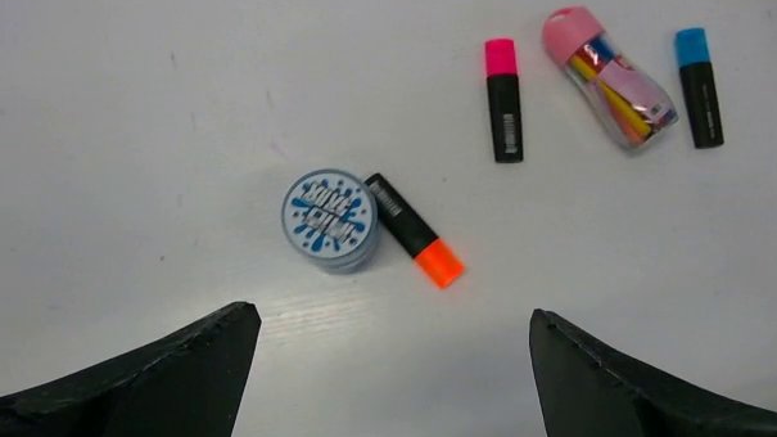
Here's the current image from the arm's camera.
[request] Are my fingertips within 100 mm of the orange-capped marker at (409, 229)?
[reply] No.
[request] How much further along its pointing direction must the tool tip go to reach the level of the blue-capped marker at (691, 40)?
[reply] About 34.2 cm.
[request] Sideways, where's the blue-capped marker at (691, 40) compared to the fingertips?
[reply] Right by 24.6 cm.
